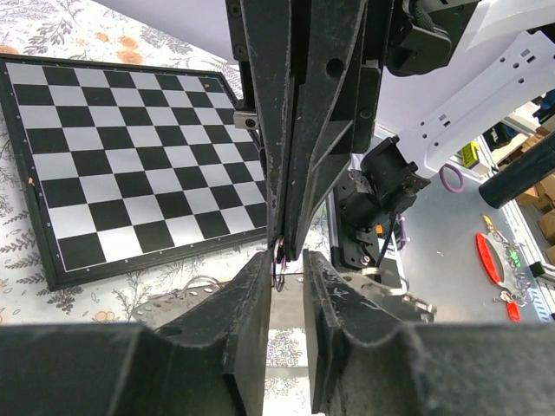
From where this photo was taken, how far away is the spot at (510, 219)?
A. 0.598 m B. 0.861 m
B. 0.861 m
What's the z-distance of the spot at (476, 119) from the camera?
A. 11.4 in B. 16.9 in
B. 16.9 in
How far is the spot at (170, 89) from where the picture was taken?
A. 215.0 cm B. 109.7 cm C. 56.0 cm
C. 56.0 cm
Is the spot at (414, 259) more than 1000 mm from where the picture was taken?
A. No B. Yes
A. No
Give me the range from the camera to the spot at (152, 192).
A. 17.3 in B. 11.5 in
A. 17.3 in
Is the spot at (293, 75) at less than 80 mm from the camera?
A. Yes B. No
B. No
